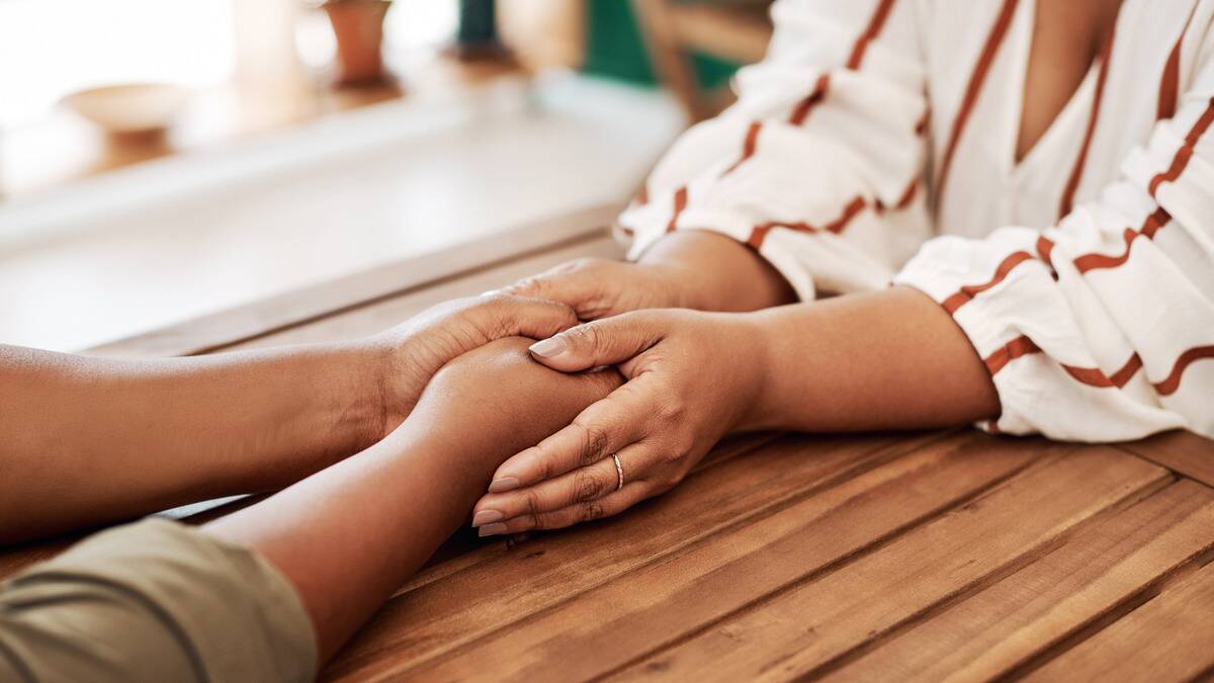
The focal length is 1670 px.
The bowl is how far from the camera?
205.5 cm

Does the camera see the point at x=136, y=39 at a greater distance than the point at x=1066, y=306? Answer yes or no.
Yes

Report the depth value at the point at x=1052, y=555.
81.7 cm

